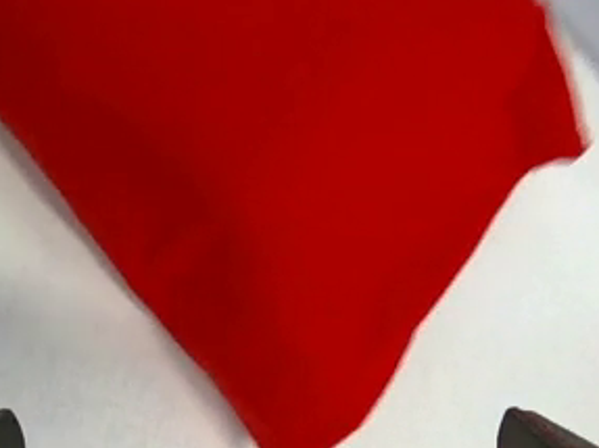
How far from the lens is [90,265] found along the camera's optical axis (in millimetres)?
230

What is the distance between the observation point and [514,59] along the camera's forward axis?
281 mm

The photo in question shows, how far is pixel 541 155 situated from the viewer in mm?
298

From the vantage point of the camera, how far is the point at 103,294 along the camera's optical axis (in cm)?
23.1

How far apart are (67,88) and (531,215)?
0.814ft

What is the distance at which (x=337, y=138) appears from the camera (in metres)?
0.24

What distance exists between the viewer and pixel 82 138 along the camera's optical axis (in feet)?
0.68

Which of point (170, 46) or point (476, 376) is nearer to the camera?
point (170, 46)

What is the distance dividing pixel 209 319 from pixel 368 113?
0.08 meters

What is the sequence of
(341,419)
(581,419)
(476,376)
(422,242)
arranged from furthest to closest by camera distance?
(581,419) > (476,376) > (422,242) > (341,419)

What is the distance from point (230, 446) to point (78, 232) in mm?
82

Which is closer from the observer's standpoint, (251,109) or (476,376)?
(251,109)

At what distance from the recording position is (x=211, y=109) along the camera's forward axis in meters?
0.21

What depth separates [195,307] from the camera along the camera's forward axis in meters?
0.22

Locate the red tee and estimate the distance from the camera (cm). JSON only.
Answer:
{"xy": [220, 115], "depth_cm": 21.5}

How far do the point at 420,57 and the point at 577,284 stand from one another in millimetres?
195

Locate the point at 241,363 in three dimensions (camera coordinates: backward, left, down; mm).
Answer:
(-220, 16, 38)

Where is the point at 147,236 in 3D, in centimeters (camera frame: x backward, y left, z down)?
(-21.4, 4.0, 0.4)
